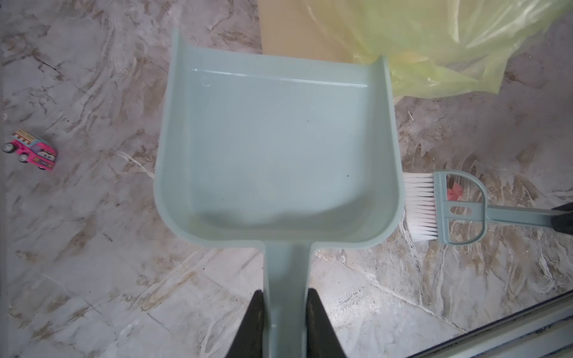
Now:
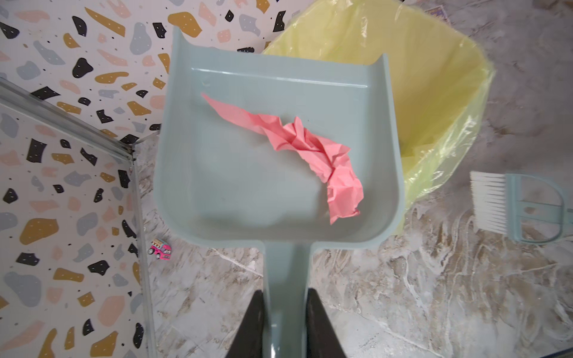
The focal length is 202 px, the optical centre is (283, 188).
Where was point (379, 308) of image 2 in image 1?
[367, 257]
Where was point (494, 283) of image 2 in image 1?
[489, 234]
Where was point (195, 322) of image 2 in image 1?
[91, 270]
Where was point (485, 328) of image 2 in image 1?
[477, 280]
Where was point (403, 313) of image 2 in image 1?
[394, 263]
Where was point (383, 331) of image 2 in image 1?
[370, 284]
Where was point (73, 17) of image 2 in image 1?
out of view
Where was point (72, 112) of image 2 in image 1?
out of view
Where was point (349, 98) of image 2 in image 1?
moved
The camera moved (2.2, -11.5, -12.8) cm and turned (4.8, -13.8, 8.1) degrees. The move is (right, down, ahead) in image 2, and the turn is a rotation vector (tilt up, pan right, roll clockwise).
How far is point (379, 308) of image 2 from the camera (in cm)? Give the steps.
Same point in image 1: (367, 257)
Lens distortion: small, but non-square pixels can throw off triangulation
Estimated depth: about 37.2 cm
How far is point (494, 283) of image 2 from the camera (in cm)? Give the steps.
Same point in image 1: (489, 234)
Lens distortion: small, but non-square pixels can throw off triangulation
Estimated depth: about 34.6 cm
